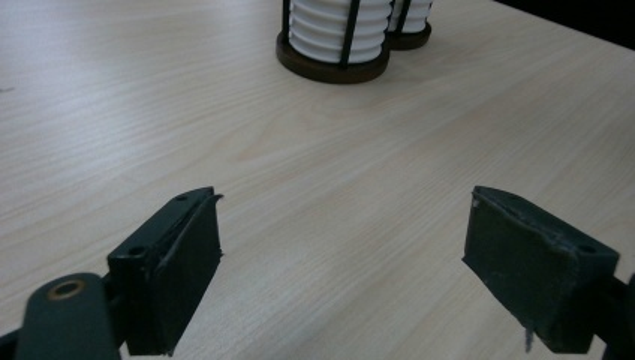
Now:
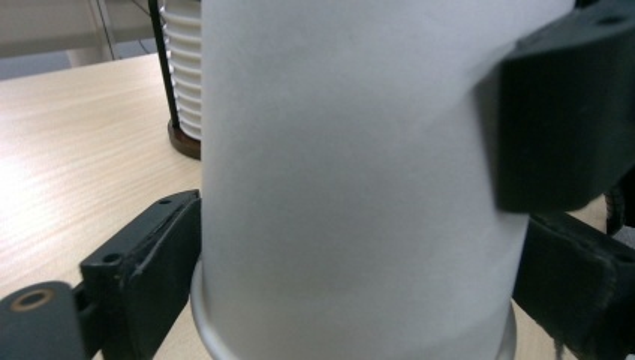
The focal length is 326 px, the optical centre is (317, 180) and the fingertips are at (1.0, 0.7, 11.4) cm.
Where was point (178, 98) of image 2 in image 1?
[295, 9]
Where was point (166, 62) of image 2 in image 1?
out of view
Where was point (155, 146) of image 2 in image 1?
[260, 60]
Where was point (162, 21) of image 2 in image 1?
out of view
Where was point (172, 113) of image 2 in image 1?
[284, 27]
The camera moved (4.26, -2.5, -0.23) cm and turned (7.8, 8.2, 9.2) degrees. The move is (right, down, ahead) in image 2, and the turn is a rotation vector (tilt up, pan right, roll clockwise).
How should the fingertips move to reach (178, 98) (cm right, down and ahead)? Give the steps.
Same point in image 1: (295, 9)
Lens distortion: small
Corrected for the turn = (295, 9) rotated by (-7.8, -8.2, -9.2) degrees = (227, 68)
Disparity in x = 227 - 178 = 49 px
Pixels from centre = 227 - 317 = -90 px
Depth = (focal length * move right - pixels from centre * move ahead) / disparity = (326 * 4.26 - (-90) * (-0.23)) / 49 = (1388.76 - 20.7) / 49 = 1368.06 / 49 = 27.9 cm
Right of the camera = (x - centre x) * depth / focal length = (178 - 317) * 27.9 / 326 = -11.9 cm
Down from the camera = (y - centre y) * depth / focal length = (98 - 180) * 27.9 / 326 = -7.0 cm
Offset = (right, down, depth) - fingertips = (-11.9, -7.0, 27.9) - (1.0, 0.7, 11.4) = (-12.9, -7.7, 16.5) cm
Would the fingertips close on that exact spot? no
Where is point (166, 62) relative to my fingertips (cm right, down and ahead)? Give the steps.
Same point in image 1: out of view, so can't triangulate
Depth by eye ~ 26.5 cm
Right of the camera = (x - centre x) * depth / focal length = (166 - 317) * 26.5 / 326 = -12.3 cm
Down from the camera = (y - centre y) * depth / focal length = (62 - 180) * 26.5 / 326 = -9.6 cm
Offset = (right, down, depth) - fingertips = (-12.3, -9.6, 26.5) - (1.0, 0.7, 11.4) = (-13.3, -10.3, 15.1) cm
Would the fingertips close on that exact spot? no
